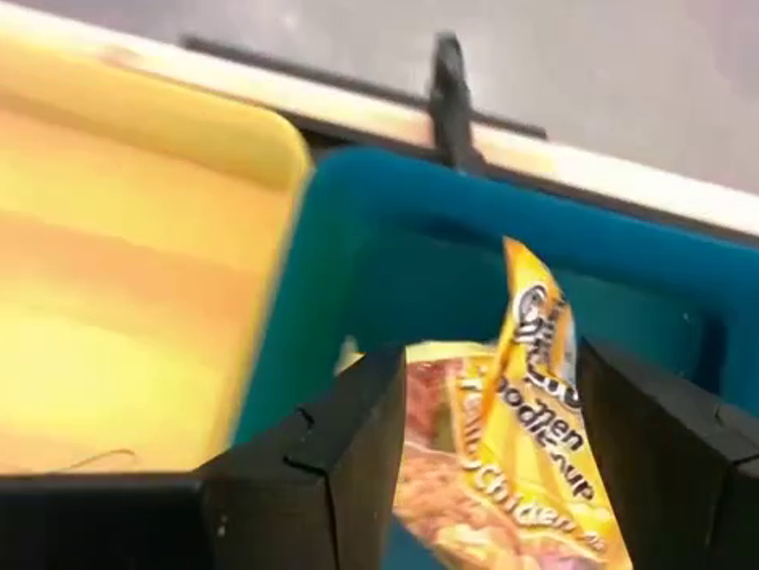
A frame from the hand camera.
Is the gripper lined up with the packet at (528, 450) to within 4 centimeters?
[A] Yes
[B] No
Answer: B
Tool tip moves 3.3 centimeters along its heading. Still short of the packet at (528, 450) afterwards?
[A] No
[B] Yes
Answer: B
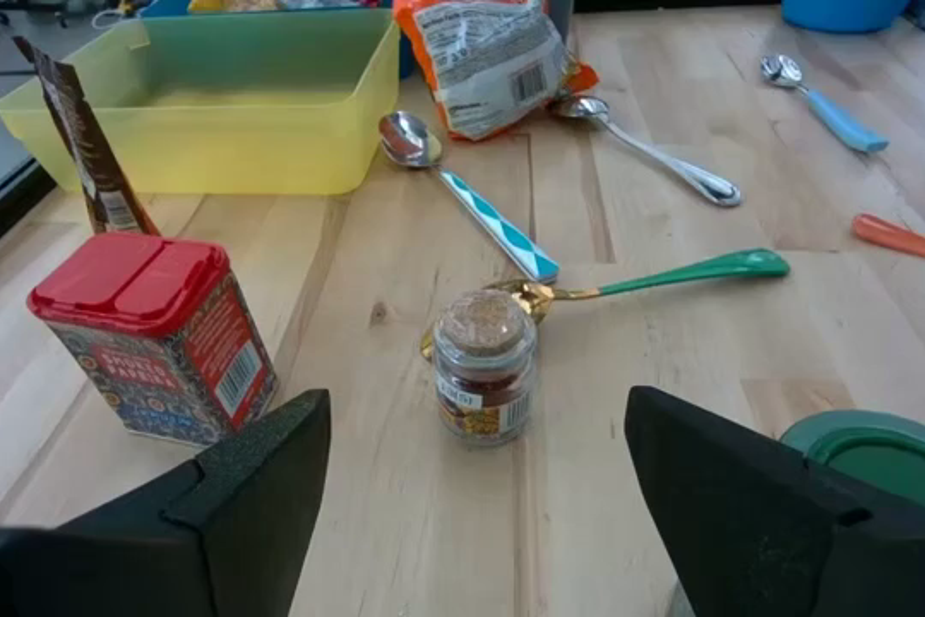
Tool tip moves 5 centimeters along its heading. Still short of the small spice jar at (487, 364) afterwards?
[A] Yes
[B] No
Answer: A
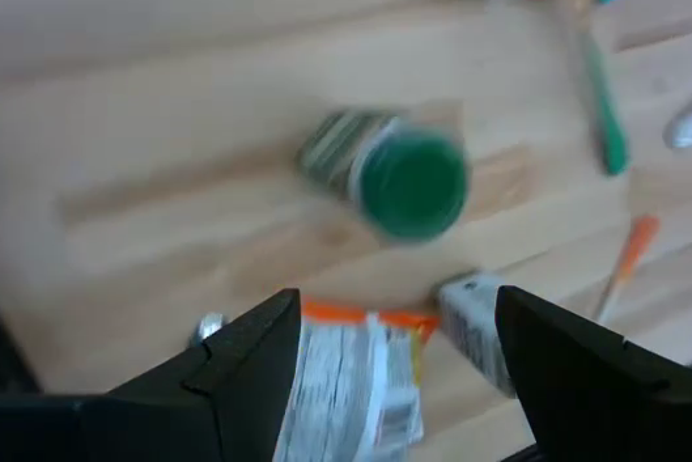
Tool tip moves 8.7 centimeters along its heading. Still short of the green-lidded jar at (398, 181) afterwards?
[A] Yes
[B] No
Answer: B
